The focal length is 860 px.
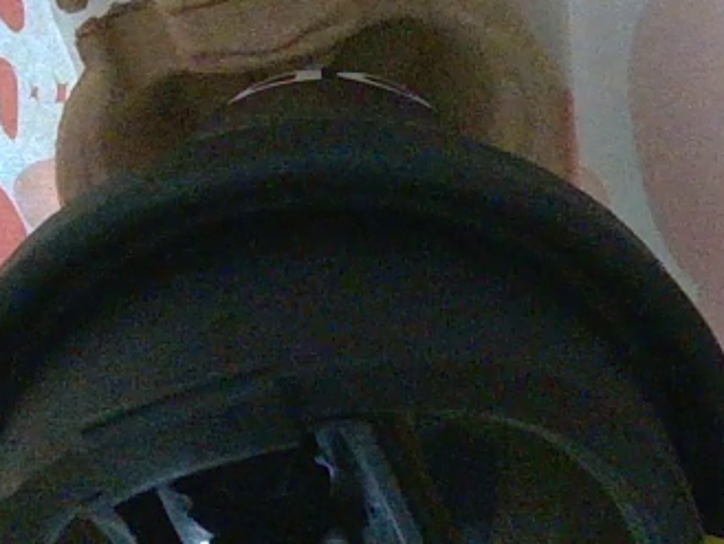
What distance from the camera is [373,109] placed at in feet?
0.390

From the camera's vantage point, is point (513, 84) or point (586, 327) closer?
point (586, 327)

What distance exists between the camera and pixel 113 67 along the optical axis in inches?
5.89

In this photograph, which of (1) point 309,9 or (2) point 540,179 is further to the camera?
(1) point 309,9

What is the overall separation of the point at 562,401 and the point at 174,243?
3.8 centimetres

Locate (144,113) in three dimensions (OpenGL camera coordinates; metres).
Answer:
(-0.039, 0.028, -0.150)

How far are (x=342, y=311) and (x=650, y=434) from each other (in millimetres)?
28

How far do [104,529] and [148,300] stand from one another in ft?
0.067

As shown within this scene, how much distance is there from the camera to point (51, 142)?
0.173m

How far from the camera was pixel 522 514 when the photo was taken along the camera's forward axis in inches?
3.00

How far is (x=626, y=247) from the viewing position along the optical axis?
0.083 m

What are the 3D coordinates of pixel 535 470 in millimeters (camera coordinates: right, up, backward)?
(15, -17, -74)

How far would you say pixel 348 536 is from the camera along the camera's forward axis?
74 millimetres

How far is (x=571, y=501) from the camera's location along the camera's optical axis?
76mm

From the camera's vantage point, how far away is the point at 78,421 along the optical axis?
0.069m

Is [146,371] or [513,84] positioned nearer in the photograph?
[146,371]

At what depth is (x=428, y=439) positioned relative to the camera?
7.2 cm

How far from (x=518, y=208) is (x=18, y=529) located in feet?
0.170

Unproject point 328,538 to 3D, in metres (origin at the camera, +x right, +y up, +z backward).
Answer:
(-0.003, -0.023, -0.074)

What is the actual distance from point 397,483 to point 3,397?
0.043m
